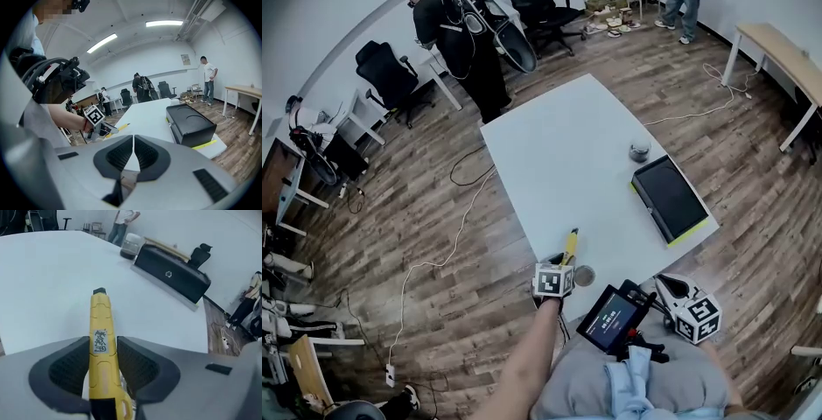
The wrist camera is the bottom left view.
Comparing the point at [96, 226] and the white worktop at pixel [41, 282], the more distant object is the point at [96, 226].
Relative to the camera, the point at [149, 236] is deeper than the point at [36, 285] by 91 in.
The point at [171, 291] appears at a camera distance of 13 in.
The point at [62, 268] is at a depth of 8 in.
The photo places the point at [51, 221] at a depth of 47 in.
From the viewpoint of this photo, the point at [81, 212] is 70 in away.
